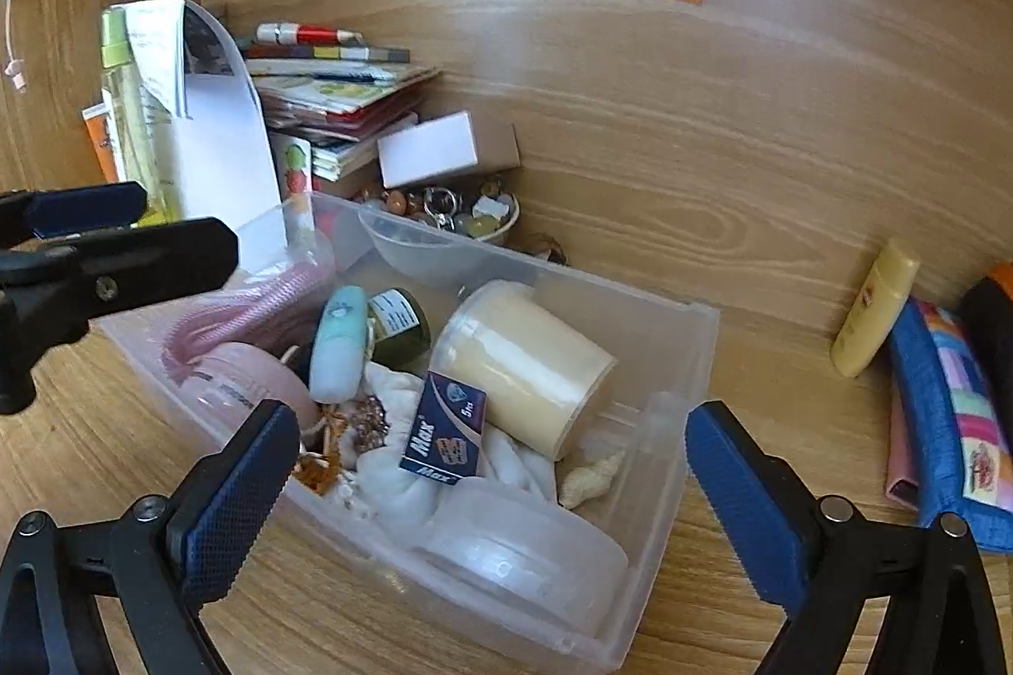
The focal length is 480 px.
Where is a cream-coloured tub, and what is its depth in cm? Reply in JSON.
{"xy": [529, 365], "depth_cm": 18.7}
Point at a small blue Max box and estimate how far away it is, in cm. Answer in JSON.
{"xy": [444, 436], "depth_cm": 16.2}
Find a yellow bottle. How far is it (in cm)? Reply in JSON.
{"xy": [873, 311], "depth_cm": 23.9}
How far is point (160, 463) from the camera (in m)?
0.193
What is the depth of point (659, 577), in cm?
16.9
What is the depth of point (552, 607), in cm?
9.9
